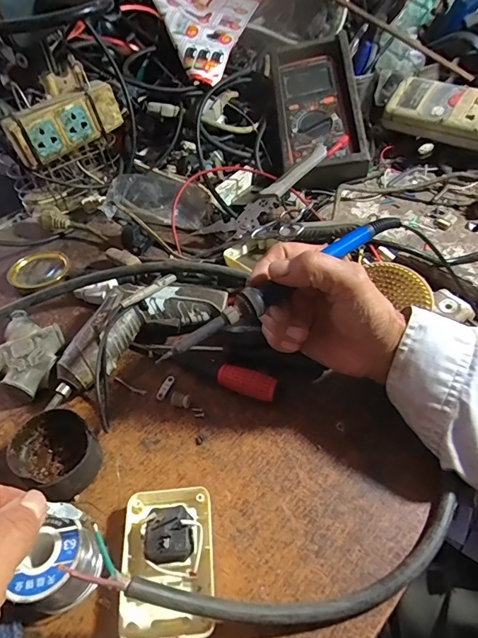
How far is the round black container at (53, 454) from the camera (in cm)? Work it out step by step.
Opposite edges: (4, 455), (103, 456)
Physical span across the view ≈ 7.6 cm
Span in pixels = √((103 - 4)² + (456 - 455)²) = 99 px
Focal length ≈ 410 px
Distance from the camera = focal length · physical span / span in pixels = 410 · 7.6 / 99 = 31.5 cm
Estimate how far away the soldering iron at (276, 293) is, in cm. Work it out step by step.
Opposite edges: (159, 362), (376, 221)
Physical span across the view ≈ 19.3 cm
Span in pixels = √((376 - 159)² + (362 - 221)²) = 259 px
Distance from the camera = focal length · physical span / span in pixels = 410 · 19.3 / 259 = 30.6 cm
